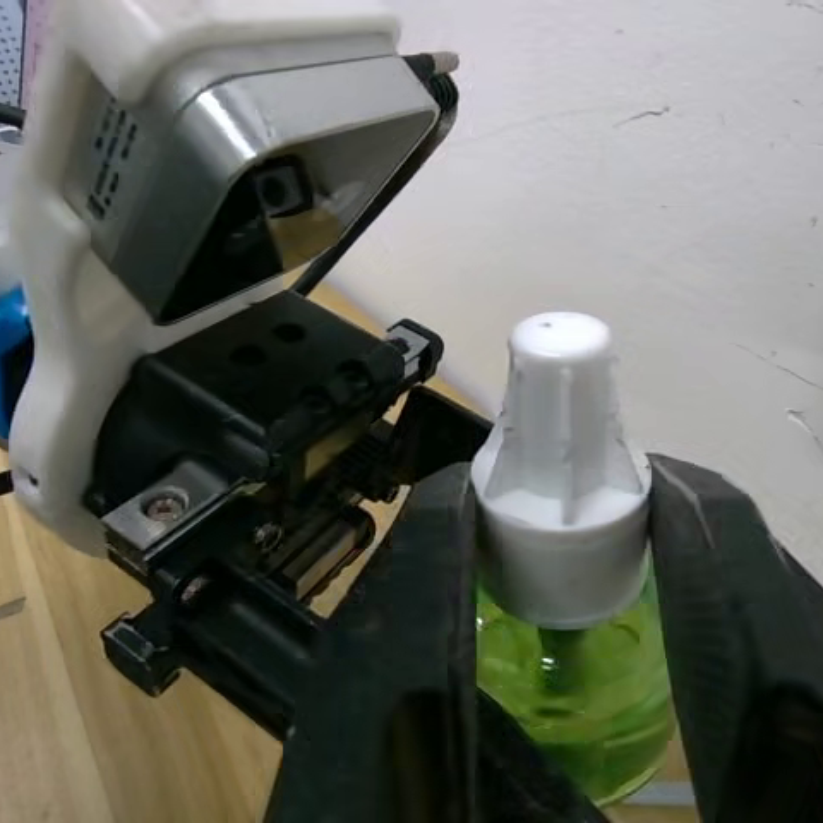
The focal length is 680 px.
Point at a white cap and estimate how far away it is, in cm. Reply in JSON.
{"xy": [561, 480], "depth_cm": 8.8}
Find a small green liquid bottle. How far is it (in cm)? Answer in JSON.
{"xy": [583, 690], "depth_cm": 10.2}
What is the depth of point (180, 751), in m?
0.240
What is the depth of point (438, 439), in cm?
15.9
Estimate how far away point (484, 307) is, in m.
0.385
